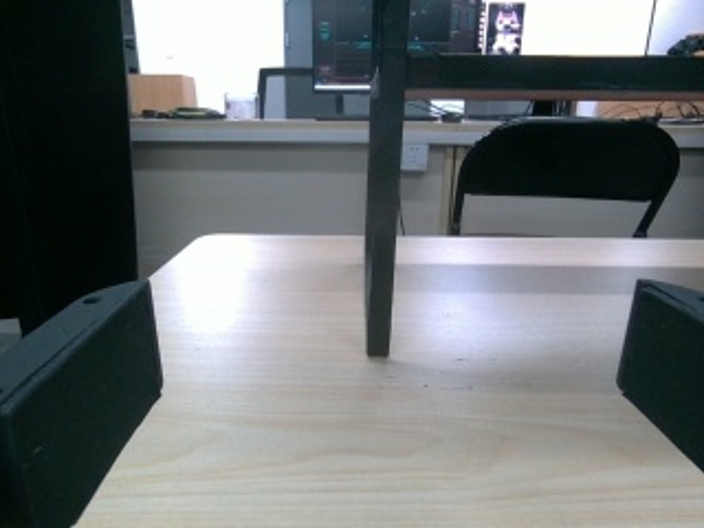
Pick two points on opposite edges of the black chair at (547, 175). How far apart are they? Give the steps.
True span ≈ 42.9 cm
Endpoints: (459, 175), (677, 177)
Apparent span = √((677 − 459)² + (177 − 175)²) = 218 px
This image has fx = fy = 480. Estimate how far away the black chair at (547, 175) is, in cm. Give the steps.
Depth = focal length × true span ÷ apparent span = 480 × 42.9 ÷ 218 = 94.5 cm
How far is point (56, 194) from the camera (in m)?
1.18
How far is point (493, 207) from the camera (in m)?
1.44
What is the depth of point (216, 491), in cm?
17.6
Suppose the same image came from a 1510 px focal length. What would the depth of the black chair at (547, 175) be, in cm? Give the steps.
Depth = focal length × true span ÷ apparent span = 1510 × 42.9 ÷ 218 = 297.2 cm
